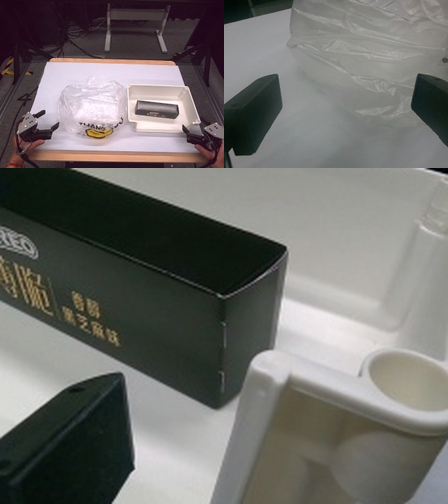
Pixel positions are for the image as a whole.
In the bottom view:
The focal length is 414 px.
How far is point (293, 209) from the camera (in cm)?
24.2
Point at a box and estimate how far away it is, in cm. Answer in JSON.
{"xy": [92, 263], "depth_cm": 15.1}
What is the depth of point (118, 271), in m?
0.146
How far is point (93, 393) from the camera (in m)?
0.076
